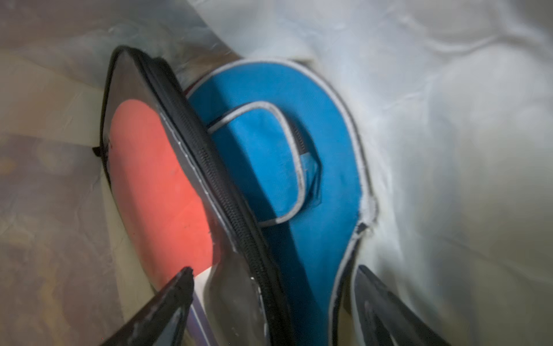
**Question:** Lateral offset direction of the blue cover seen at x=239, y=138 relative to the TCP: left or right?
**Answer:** left

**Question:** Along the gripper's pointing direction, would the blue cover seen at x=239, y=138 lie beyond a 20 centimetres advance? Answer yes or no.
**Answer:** no

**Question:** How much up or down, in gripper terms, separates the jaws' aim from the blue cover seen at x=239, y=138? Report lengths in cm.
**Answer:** up by 4.6 centimetres

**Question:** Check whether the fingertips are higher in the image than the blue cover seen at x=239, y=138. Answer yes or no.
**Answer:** no

